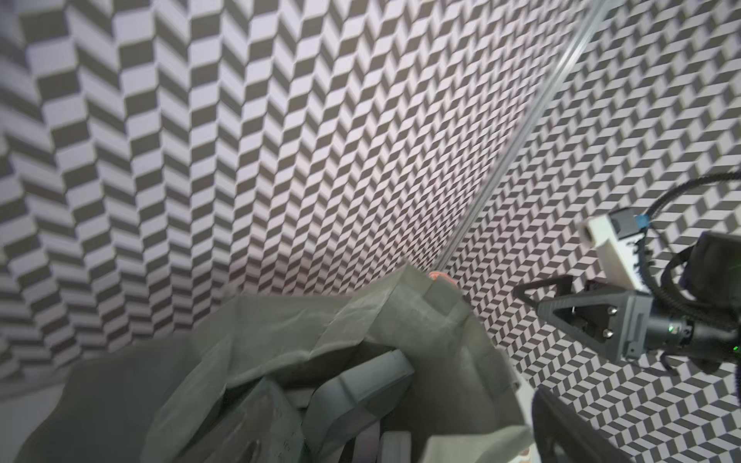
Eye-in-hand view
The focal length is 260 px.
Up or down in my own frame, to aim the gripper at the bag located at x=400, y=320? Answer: Down
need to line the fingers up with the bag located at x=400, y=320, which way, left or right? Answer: Right
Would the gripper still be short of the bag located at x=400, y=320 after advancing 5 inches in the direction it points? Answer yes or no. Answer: Yes
